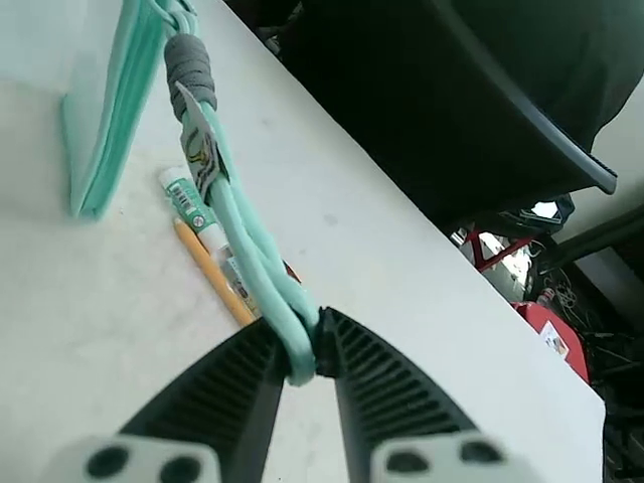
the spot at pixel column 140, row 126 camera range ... 404 mm
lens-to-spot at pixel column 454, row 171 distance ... 677 mm
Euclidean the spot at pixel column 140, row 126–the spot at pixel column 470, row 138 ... 407 mm
